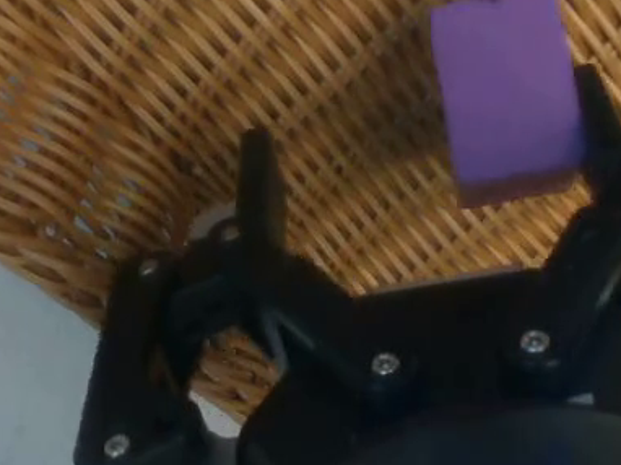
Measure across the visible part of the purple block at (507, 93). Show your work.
True size ≈ 2.5 cm
Edge pixels: (444, 105), (575, 82)
Apparent size = √((575 - 444)² + (105 - 82)²) = 133 px
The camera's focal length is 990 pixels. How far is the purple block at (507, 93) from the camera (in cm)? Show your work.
Distance = focal length · true size / apparent size = 990 · 2.5 / 133 = 18.6 cm
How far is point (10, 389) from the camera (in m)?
0.34
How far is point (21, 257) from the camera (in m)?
0.24
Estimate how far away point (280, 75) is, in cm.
26.9
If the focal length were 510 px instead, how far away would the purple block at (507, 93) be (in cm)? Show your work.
Distance = focal length · true size / apparent size = 510 · 2.5 / 133 = 9.6 cm
